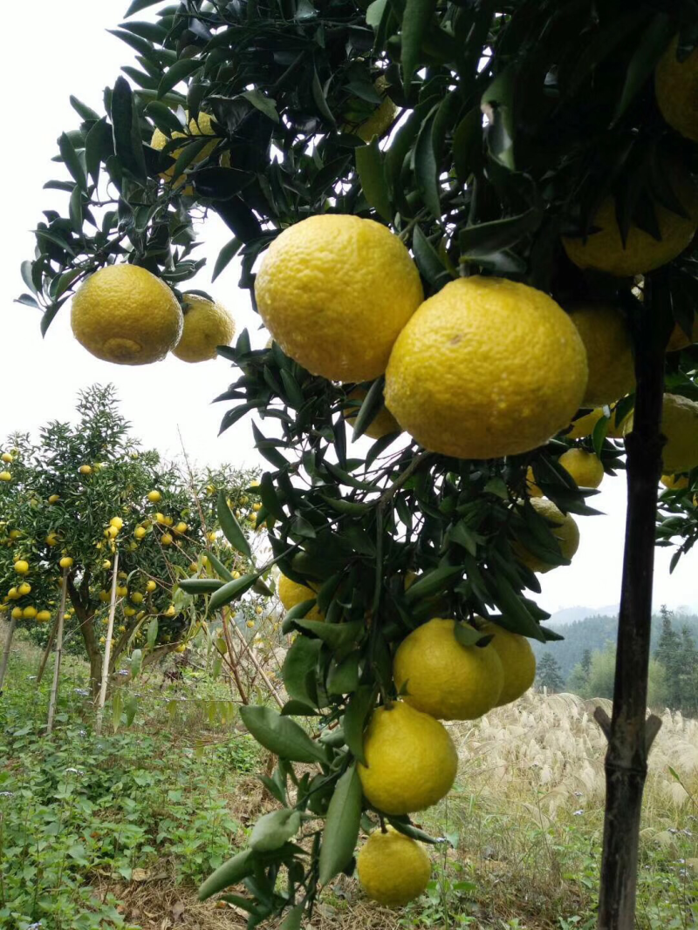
In reality, the large yellow fruit near (x=486, y=369) is 0.091 metres wide.
Along the camera's viewing axis, the dark green leaf near (x=340, y=826) is 0.558 metres out.
